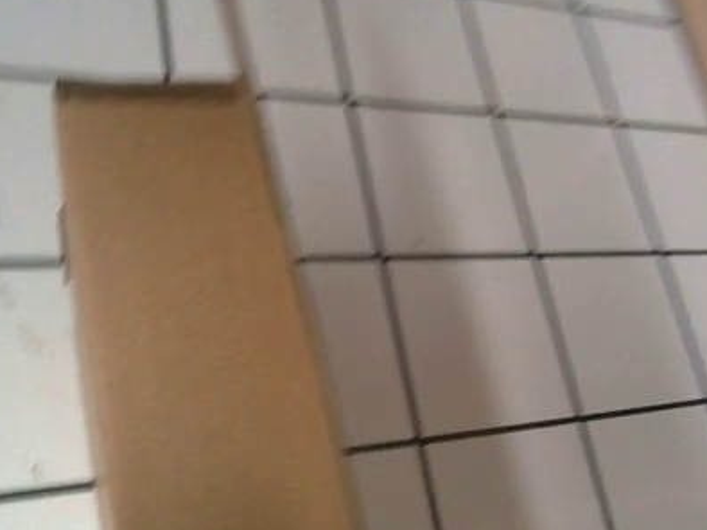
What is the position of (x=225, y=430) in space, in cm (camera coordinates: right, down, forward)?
(-2.8, 3.6, 15.5)

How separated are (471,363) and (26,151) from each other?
0.787 ft

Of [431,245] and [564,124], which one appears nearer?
[431,245]

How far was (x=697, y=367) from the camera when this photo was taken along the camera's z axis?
0.425 meters

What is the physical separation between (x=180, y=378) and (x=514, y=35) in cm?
41.1

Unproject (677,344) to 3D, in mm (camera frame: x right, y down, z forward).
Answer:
(201, 49, 427)

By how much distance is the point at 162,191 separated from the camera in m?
0.176

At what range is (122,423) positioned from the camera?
0.491 ft

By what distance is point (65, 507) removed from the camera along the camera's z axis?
0.279m

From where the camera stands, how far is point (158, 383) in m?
0.155

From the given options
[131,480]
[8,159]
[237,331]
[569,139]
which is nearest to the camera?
[131,480]

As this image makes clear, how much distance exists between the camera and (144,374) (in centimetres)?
15.5

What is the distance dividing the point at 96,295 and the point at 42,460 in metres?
0.158

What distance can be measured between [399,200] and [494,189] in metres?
0.066

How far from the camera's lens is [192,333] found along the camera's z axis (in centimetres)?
16.3

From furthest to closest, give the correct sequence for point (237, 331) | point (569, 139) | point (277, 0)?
1. point (569, 139)
2. point (277, 0)
3. point (237, 331)

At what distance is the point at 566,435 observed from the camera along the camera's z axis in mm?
372

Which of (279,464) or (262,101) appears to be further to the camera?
(262,101)

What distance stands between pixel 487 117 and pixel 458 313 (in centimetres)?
14.1

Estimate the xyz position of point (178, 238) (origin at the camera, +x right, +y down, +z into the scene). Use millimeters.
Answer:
(-41, -6, 172)

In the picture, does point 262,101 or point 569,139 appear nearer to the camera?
point 262,101

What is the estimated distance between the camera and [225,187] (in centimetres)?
18.2

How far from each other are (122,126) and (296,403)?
8.1 cm
